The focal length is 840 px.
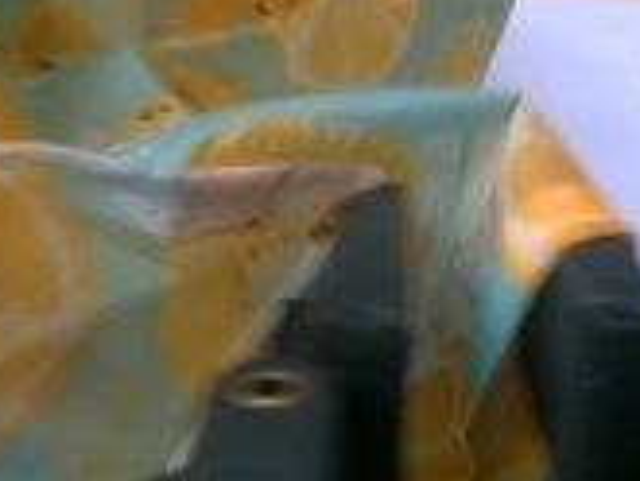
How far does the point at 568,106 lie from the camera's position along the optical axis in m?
0.282

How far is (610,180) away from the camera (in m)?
0.253

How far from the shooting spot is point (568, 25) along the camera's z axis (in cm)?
31.4

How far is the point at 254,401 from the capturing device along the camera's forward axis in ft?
0.220

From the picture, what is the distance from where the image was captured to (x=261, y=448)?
0.062 m

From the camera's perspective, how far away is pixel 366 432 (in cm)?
7.6
